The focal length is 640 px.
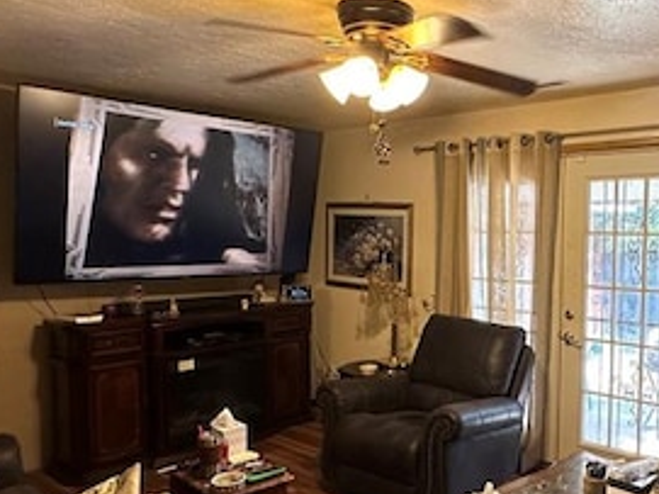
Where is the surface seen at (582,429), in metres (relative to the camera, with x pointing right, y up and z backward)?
(1.59, -1.14, -3.70)

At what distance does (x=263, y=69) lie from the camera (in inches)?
141

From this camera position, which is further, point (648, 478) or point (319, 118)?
point (319, 118)

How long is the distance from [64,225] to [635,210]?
3.32 meters

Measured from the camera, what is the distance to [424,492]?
10.3 ft

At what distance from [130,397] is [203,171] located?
151 centimetres

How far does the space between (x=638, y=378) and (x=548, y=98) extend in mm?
1796

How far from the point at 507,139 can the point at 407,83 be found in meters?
1.95

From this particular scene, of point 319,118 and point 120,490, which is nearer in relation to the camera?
point 120,490

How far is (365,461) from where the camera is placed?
3.40 metres

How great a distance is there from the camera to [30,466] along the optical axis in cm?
449

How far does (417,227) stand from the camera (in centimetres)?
479

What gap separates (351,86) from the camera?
2251 mm

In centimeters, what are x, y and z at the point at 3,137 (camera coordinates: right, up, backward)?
(-186, 64, -443)

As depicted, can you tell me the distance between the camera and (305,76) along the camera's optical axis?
3.66m

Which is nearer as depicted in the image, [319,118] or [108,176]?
[108,176]

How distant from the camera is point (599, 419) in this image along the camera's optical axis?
3618 mm

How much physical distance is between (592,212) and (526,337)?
33.7 inches

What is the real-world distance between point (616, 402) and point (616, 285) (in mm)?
706

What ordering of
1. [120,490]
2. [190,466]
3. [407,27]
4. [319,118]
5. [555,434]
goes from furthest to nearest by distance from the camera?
[319,118]
[555,434]
[190,466]
[407,27]
[120,490]

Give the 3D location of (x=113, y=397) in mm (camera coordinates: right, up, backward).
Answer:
(-1241, -934, -4278)

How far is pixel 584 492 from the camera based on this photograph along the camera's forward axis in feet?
6.98

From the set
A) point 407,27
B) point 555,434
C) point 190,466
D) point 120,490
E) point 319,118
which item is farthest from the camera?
point 319,118
